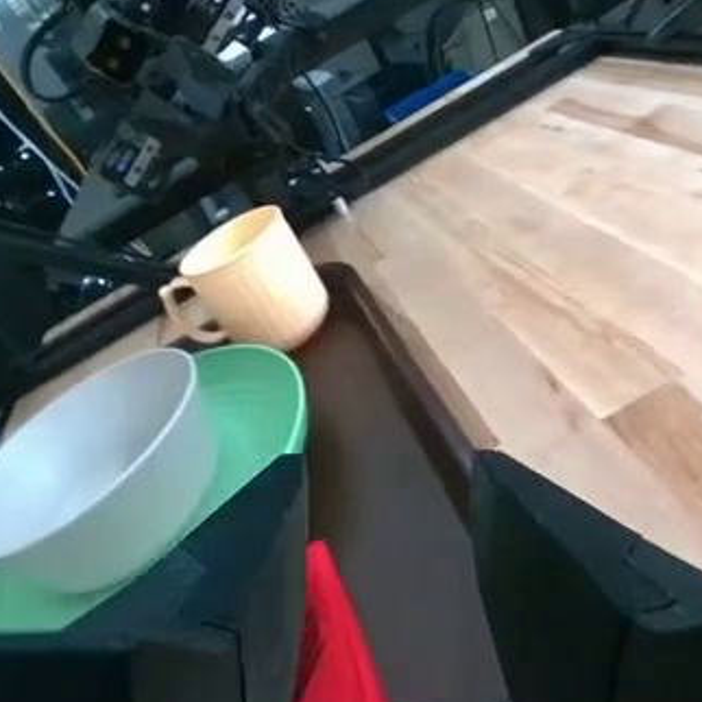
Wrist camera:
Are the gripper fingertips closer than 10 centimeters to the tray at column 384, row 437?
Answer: No
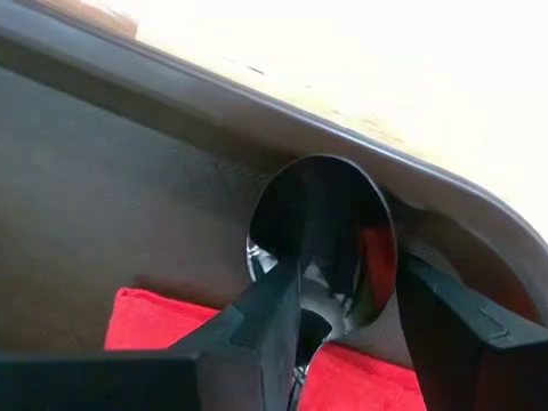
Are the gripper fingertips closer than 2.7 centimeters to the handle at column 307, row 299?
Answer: Yes
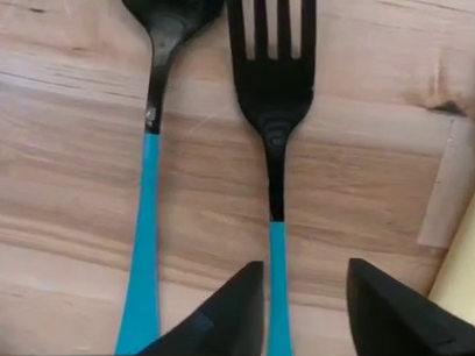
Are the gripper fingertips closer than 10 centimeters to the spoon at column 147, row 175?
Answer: Yes
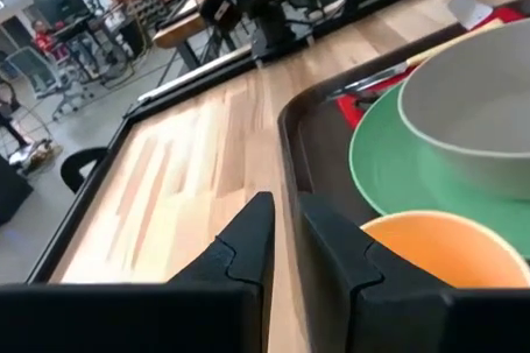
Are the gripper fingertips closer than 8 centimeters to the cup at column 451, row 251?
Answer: No
